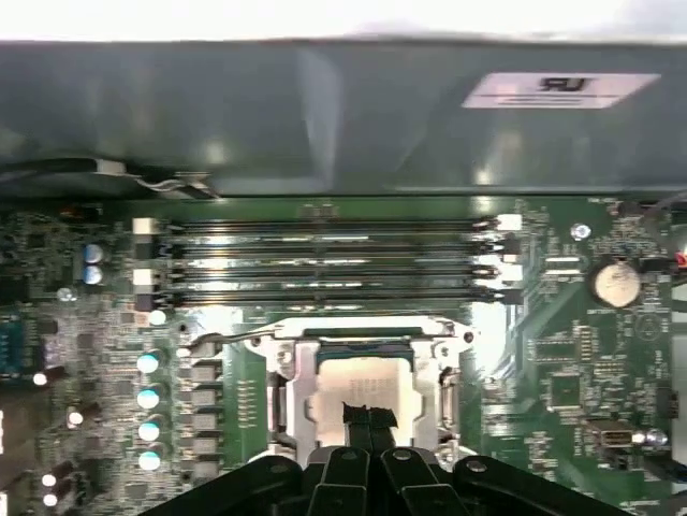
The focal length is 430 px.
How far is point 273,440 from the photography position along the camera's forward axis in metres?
0.187

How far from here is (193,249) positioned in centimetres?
18.7

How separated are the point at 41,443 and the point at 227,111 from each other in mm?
182

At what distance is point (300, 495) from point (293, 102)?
0.300ft

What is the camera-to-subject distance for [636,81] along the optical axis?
77mm

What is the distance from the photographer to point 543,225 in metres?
0.195

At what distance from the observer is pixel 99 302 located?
0.188m

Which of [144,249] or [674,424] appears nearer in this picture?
[144,249]

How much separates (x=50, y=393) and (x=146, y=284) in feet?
0.238

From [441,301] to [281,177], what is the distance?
0.089m

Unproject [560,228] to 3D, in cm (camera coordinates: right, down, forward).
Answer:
(10.1, -1.6, 19.5)

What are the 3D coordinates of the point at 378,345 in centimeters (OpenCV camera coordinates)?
(1.6, 3.6, 18.7)

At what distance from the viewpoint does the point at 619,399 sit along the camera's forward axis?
0.197 m

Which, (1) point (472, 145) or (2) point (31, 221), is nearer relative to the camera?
(1) point (472, 145)

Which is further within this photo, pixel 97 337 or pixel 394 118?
pixel 97 337

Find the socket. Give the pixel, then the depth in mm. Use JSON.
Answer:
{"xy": [304, 389], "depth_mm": 185}

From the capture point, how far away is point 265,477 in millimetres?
101

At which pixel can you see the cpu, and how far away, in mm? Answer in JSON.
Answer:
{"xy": [359, 387], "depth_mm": 184}

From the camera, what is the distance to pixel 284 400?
0.187 m
